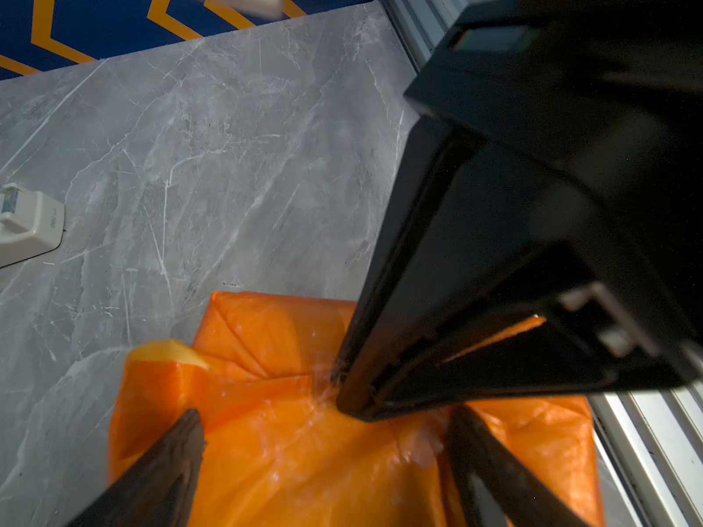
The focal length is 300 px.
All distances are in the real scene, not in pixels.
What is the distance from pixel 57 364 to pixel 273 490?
0.259m

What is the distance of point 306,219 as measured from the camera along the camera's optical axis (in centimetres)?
27.7

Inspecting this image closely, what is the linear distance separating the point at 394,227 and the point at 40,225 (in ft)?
1.113

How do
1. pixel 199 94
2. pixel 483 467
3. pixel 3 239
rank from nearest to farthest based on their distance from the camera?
pixel 483 467
pixel 3 239
pixel 199 94

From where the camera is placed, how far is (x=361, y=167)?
0.984 ft

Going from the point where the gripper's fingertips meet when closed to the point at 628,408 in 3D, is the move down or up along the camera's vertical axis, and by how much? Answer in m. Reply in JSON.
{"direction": "down", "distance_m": 0.048}

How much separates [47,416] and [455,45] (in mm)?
334

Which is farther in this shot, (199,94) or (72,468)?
(199,94)

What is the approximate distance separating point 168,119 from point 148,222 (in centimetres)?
12.9

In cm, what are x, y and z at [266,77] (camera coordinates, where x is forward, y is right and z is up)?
(34.8, -10.5, 21.2)

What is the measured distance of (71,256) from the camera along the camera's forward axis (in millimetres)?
258

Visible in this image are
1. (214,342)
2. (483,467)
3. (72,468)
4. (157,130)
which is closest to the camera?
(483,467)

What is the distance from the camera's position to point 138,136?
1.024 feet

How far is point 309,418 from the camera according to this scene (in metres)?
0.094

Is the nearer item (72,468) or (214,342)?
(214,342)

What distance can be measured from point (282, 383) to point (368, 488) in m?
0.038

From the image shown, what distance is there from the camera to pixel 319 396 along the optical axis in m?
0.098

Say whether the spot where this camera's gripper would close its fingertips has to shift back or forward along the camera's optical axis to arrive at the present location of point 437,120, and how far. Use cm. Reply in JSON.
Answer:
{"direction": "back", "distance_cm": 2.6}

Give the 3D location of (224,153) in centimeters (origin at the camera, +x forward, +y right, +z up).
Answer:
(30.5, -13.7, 11.1)

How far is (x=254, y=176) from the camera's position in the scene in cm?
29.4

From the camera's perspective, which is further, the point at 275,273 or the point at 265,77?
the point at 265,77

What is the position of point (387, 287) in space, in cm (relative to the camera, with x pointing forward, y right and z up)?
(8.3, 0.9, -0.6)

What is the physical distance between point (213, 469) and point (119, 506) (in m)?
0.031

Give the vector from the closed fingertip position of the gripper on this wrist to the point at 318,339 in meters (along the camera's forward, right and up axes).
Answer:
(0.012, -0.005, 0.023)

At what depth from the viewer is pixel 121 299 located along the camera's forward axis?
0.244m

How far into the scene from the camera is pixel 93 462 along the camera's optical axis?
0.201m

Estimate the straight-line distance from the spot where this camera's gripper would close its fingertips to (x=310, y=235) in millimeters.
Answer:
192
